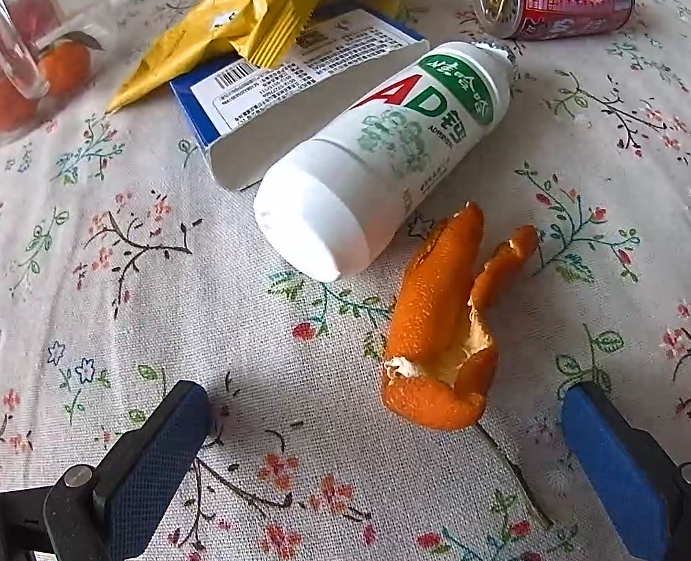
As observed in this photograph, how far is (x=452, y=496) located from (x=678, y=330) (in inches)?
3.62

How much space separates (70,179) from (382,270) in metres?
0.16

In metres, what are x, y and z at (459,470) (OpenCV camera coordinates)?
(0.028, 0.049, 0.098)

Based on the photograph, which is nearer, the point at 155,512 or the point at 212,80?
the point at 155,512

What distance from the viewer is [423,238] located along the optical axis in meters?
0.13

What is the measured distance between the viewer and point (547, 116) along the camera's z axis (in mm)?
155

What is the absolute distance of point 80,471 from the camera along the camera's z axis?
69mm

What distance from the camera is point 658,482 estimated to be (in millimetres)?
56

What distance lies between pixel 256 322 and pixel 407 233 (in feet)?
0.18

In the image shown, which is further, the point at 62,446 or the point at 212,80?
the point at 212,80

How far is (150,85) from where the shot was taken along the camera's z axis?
155 millimetres

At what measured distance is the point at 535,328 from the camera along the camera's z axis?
11.5 centimetres

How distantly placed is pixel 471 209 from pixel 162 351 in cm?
10.2

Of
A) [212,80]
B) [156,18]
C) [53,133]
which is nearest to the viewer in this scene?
[212,80]

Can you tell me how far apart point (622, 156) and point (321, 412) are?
0.15 meters

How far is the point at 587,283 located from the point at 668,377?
0.04m

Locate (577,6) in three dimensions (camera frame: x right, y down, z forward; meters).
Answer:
(0.112, -0.137, 0.153)

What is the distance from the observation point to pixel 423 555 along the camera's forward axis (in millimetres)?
89

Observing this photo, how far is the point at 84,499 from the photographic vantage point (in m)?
0.06

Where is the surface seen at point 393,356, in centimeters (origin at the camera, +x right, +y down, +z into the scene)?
(1.1, 1.8, 9.7)

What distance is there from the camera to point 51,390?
0.395ft

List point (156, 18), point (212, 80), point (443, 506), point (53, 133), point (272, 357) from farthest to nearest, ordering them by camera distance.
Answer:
point (156, 18) → point (53, 133) → point (212, 80) → point (272, 357) → point (443, 506)

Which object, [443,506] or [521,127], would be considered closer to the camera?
[443,506]
